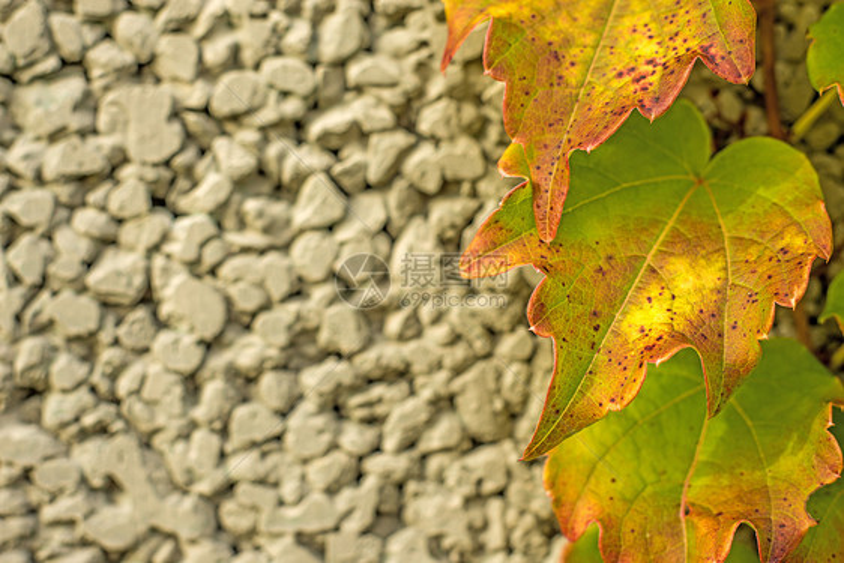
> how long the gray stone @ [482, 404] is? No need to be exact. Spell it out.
two centimetres
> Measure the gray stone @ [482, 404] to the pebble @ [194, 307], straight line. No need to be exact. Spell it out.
nine centimetres
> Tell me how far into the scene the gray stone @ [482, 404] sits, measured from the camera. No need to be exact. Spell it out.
twenty-seven centimetres
